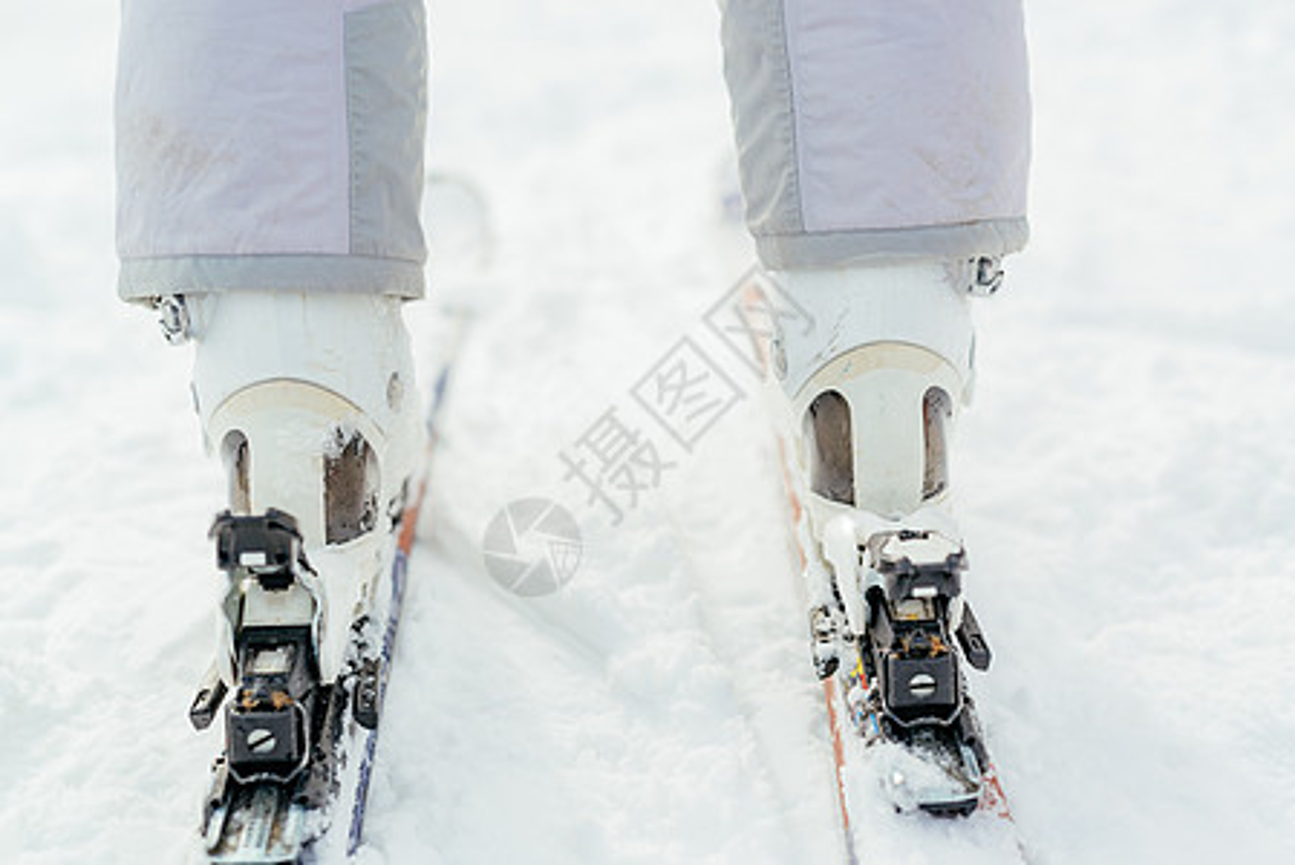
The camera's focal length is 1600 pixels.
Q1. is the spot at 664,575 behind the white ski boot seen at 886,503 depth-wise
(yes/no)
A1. Yes

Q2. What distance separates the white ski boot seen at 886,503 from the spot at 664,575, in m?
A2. 0.227 m

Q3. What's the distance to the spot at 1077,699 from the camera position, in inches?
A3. 36.6 in

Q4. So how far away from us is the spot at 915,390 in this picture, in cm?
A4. 87.3 cm

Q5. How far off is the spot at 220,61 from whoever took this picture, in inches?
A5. 31.7 in

